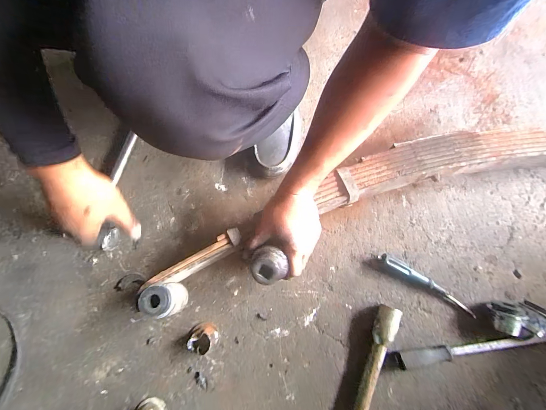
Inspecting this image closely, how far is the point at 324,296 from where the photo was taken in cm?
50.5

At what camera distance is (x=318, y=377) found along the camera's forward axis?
18.65 inches

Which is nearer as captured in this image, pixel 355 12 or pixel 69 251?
pixel 69 251

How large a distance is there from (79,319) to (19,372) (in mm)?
129

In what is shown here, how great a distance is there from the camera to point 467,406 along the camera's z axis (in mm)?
474

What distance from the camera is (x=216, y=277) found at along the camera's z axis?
0.52 meters

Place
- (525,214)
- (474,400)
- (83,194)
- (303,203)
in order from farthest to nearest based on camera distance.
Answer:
(525,214)
(474,400)
(303,203)
(83,194)

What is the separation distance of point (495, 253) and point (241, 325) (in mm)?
532

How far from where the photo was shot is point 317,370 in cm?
47.7

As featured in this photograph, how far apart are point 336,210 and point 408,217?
0.15 metres

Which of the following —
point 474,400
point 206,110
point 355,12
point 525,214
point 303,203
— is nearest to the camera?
point 206,110

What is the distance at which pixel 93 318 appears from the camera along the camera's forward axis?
0.50 meters

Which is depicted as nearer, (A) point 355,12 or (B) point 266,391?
(B) point 266,391

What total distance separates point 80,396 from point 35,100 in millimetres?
514

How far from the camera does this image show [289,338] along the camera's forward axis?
48.9 centimetres

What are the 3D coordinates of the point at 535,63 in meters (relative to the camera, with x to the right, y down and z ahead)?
(0.671, -0.363, 0.662)

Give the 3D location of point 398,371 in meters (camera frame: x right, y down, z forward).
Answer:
(0.227, 0.302, 0.469)

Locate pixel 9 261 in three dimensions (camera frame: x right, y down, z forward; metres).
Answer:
(-0.544, 0.116, 0.533)

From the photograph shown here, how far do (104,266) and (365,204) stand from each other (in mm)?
553

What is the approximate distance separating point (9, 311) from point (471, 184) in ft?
3.20

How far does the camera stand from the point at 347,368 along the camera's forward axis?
0.47 meters

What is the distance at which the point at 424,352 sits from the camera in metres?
0.47

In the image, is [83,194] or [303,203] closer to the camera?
[83,194]
